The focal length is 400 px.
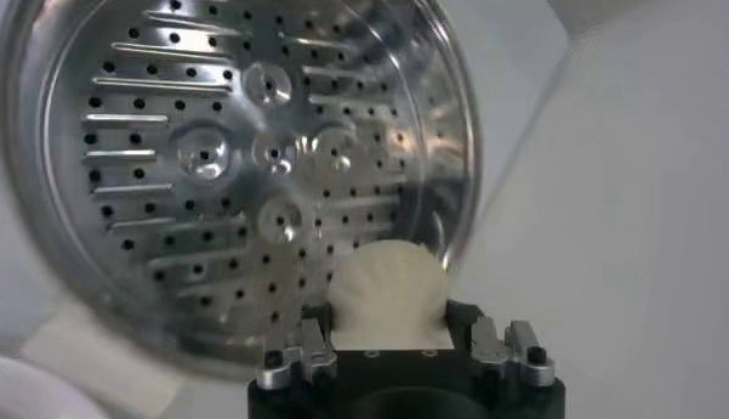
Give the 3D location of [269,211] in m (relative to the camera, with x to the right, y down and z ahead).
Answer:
(-0.075, 0.002, 0.320)

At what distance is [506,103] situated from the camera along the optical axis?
0.653 meters

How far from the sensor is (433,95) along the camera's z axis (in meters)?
0.347

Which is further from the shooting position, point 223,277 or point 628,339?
point 628,339

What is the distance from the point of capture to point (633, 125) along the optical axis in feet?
1.760

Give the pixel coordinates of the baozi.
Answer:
[388,294]

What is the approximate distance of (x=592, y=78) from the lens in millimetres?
653

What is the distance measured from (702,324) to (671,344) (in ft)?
0.102

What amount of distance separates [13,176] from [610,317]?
0.498 m

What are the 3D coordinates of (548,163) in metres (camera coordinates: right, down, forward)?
(0.284, -0.071, 0.611)

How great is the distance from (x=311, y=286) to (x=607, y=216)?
378 millimetres

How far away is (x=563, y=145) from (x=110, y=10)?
1.928 feet

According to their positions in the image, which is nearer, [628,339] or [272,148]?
[272,148]

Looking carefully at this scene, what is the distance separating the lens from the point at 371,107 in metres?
0.360

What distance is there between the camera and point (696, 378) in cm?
32.6

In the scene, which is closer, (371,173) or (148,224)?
(148,224)

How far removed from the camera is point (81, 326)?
213mm

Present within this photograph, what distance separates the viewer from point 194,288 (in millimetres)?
294
